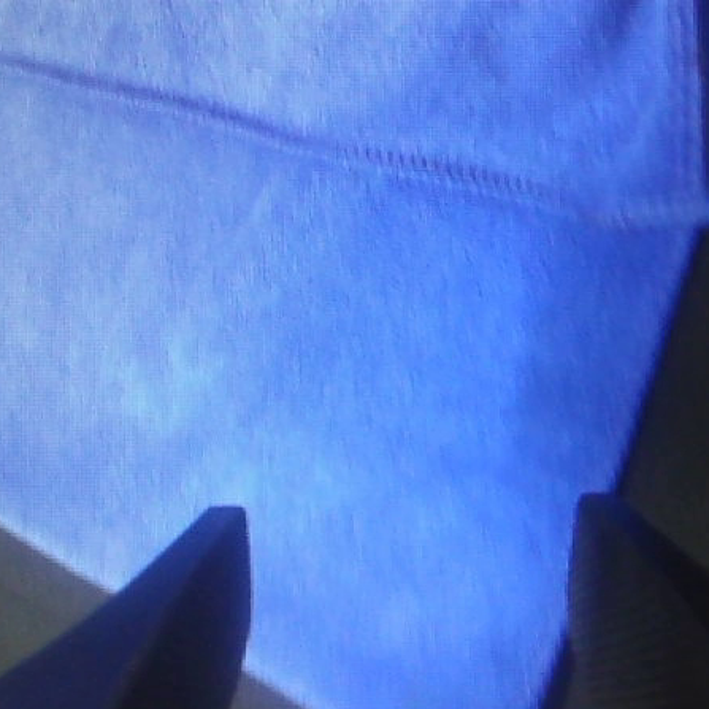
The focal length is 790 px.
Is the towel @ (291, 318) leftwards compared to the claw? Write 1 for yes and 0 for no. 1
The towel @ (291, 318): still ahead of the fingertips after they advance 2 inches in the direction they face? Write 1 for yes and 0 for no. 1
